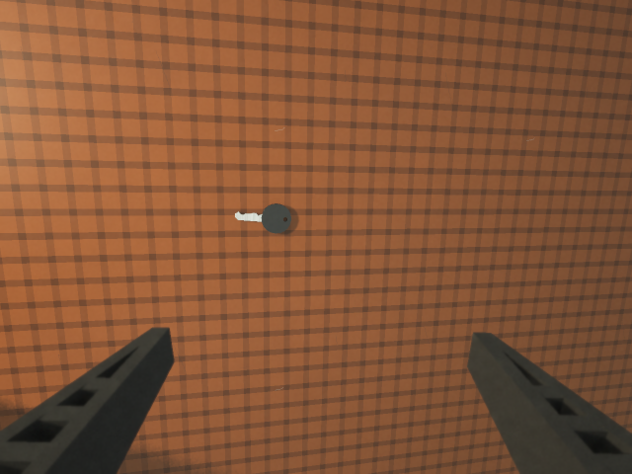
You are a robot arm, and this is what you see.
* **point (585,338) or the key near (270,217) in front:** The key near (270,217)
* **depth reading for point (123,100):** 293 mm
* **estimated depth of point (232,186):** 321 mm
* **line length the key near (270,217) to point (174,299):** 116 mm
